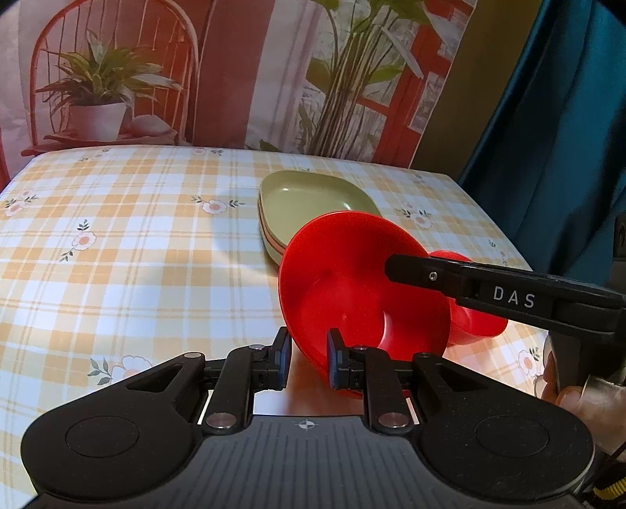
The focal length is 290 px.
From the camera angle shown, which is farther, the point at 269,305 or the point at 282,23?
the point at 282,23

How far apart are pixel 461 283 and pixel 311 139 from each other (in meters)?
0.522

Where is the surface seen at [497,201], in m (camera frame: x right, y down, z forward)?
(0.453, -0.143, 0.551)

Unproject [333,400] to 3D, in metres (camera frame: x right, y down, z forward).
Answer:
(0.026, 0.109, 0.213)

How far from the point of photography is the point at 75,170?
1.123 feet

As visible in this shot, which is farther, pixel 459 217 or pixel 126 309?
pixel 459 217

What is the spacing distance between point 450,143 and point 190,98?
25.29 inches

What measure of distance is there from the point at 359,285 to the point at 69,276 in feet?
0.926

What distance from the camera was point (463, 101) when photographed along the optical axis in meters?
0.561

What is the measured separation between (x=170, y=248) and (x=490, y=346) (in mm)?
377

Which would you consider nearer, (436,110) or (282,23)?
(282,23)

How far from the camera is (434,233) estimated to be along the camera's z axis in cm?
41.8

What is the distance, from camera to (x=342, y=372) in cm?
9.6

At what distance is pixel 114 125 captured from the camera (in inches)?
18.00

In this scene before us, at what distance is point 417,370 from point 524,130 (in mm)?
711

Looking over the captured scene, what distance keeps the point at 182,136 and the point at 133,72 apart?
18.2 centimetres

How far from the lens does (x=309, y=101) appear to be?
0.512 m

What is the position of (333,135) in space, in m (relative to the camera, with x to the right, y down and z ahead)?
(0.068, -0.270, 0.572)

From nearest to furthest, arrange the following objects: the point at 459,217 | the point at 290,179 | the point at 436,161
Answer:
the point at 290,179 → the point at 459,217 → the point at 436,161

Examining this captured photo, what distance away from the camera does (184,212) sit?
12.92 inches

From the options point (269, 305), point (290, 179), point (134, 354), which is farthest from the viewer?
point (290, 179)

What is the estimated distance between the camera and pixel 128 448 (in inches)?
1.68

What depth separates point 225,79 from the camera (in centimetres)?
45.4
